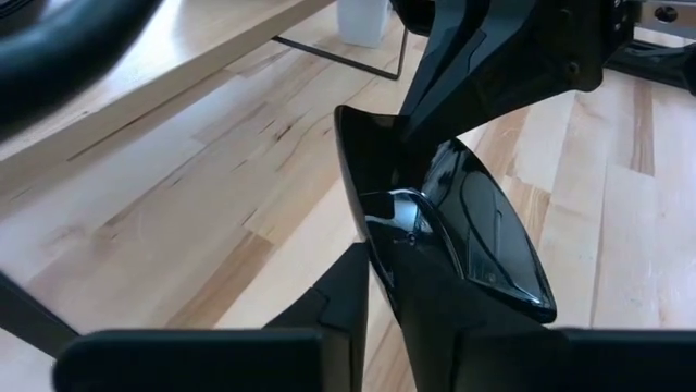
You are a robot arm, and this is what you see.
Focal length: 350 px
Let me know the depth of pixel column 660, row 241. Estimated at 29.2 cm.
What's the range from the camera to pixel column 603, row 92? It's 44.7 cm away.
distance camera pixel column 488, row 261 It's 13.8 cm away.
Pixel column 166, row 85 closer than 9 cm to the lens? No
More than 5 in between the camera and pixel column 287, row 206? Yes
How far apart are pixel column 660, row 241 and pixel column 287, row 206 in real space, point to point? Straight line: 31.4 cm.
